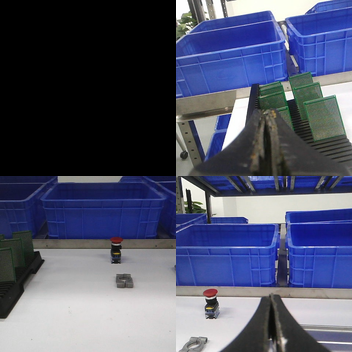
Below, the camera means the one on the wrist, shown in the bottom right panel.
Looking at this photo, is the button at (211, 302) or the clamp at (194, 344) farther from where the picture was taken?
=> The button.
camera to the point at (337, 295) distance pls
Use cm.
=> About 58.5 cm.
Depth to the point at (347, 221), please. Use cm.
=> About 78.9 cm.
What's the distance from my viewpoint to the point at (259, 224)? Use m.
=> About 0.833 m.
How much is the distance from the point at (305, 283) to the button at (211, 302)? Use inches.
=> About 11.7 in.
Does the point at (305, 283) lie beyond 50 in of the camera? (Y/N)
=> N.
